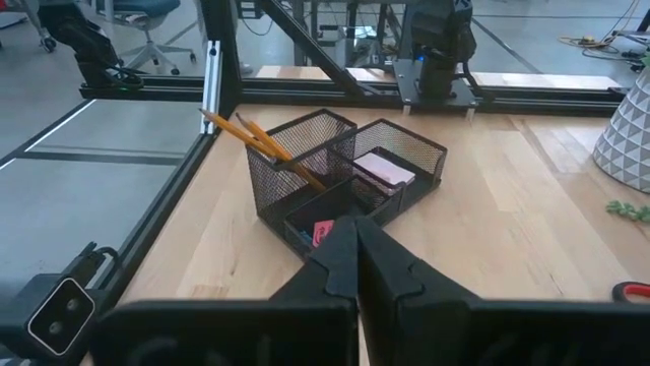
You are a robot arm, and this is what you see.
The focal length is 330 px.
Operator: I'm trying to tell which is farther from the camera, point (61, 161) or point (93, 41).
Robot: Point (61, 161).
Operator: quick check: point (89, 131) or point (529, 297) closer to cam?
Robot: Point (529, 297).
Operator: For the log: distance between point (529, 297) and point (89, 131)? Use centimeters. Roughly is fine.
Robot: About 258 centimetres.
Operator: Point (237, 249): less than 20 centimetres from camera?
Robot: No.
